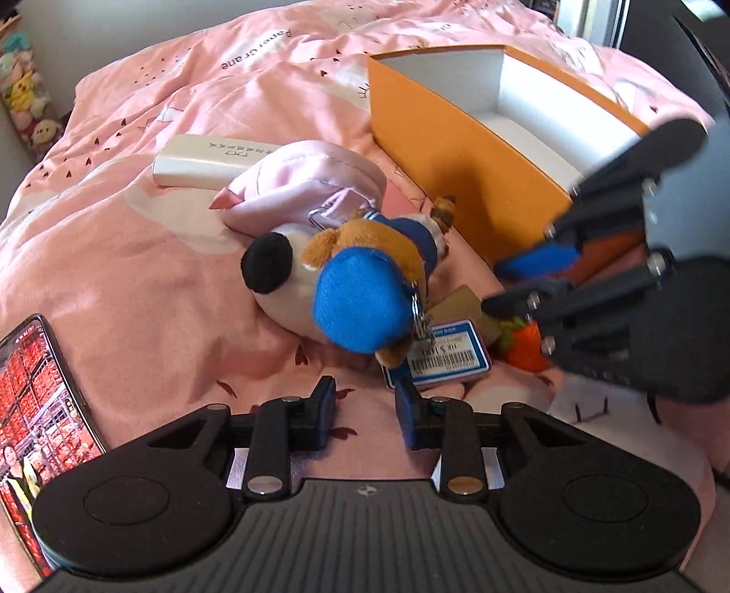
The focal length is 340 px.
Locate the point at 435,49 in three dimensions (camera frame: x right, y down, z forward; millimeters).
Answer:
(86, -309, 322)

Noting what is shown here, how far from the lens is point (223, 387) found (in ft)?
0.541

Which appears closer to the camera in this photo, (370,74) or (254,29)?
(370,74)

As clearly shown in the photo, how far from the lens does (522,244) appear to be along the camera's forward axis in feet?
0.758

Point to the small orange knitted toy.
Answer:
(524, 351)

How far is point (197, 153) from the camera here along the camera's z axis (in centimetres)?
27.8

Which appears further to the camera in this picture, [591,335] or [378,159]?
[378,159]

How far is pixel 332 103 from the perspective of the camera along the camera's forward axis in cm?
39.0

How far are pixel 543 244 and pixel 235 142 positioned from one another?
0.970ft

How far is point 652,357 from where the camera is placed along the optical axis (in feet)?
0.228

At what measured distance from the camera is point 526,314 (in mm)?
133

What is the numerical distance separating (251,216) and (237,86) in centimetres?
35.4

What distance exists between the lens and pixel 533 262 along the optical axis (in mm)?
155

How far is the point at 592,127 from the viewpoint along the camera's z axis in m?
0.302

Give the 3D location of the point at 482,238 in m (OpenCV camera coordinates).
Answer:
(0.101, -0.056, 0.275)

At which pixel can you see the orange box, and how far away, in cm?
[460,182], 27.1 cm

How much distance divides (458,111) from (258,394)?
248 mm

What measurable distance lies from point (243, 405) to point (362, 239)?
0.105 metres
